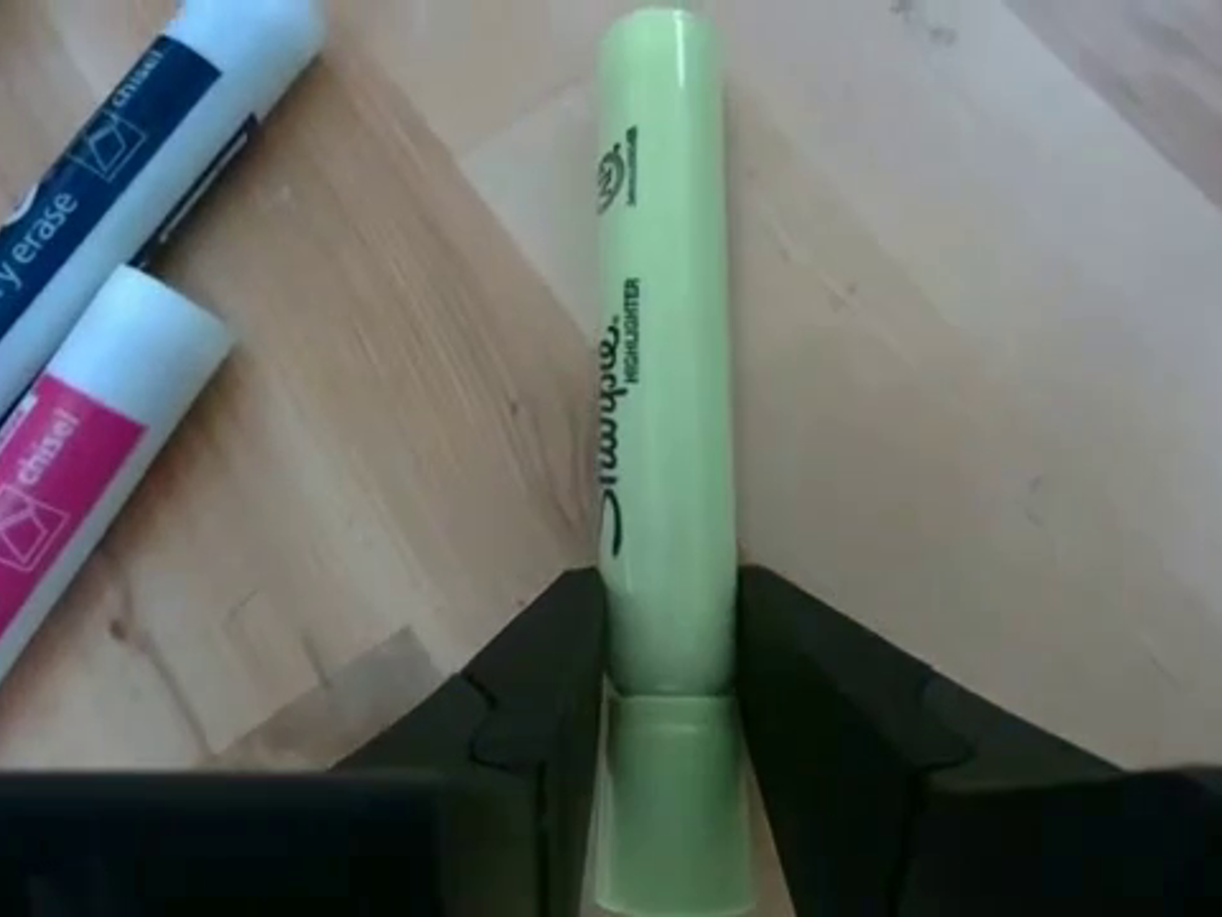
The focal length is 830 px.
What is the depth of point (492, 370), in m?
0.112
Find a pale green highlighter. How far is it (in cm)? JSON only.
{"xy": [660, 383], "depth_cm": 9.9}
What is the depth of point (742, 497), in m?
0.106
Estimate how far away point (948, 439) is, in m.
0.106
